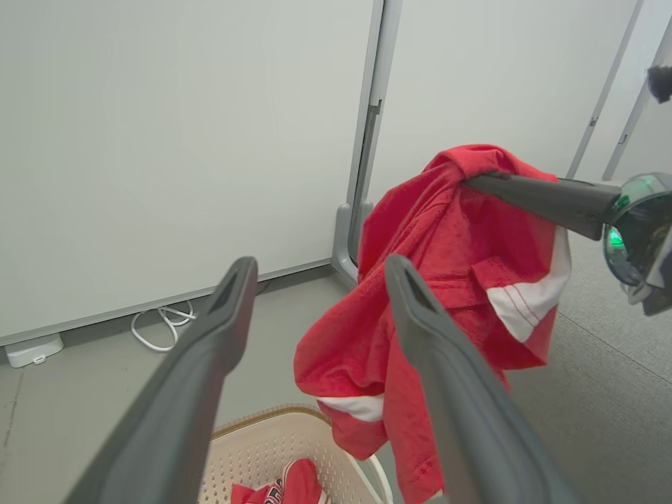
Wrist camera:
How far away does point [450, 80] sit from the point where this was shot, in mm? 881 mm.
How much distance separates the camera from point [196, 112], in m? 0.609 m.
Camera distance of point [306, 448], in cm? 49.3 cm.
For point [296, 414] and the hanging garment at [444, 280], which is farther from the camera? Point [296, 414].
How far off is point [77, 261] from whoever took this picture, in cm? 62.1 cm.
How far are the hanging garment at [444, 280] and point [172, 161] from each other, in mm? 594 mm.
